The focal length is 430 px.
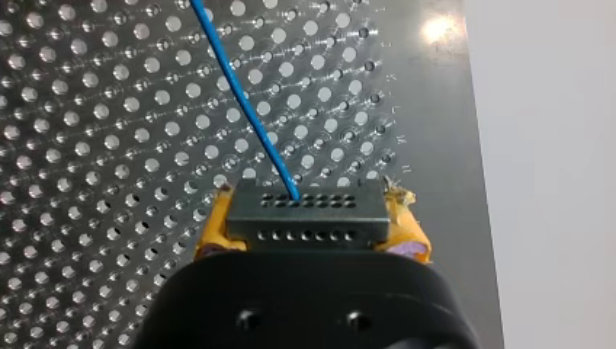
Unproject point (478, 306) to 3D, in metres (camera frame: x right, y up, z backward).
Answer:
(0.124, -0.091, -0.314)

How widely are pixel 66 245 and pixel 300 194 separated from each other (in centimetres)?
24.3

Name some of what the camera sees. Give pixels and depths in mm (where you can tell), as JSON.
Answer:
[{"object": "blue cable", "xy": [246, 102]}, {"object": "perforated table", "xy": [93, 146], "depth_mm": 280}, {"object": "black connector", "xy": [302, 201], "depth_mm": 120}]

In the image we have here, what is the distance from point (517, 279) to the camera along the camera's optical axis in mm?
318

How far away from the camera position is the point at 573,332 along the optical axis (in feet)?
1.08

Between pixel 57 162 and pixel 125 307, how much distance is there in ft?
0.36

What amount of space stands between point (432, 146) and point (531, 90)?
0.07m

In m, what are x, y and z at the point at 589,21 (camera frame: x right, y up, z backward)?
(0.177, 0.100, -0.273)

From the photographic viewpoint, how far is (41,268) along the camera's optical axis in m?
0.30

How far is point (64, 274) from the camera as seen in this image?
0.996 feet

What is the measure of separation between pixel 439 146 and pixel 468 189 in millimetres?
37

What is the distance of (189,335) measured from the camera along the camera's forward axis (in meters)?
0.07

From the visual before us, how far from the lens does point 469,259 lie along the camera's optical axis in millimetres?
305

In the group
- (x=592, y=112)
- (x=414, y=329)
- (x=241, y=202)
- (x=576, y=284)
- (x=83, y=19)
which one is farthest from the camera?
(x=576, y=284)

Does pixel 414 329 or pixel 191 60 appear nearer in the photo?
pixel 414 329

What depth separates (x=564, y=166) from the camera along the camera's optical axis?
0.30 meters

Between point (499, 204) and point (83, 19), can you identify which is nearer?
point (83, 19)

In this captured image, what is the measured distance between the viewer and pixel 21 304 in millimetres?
309
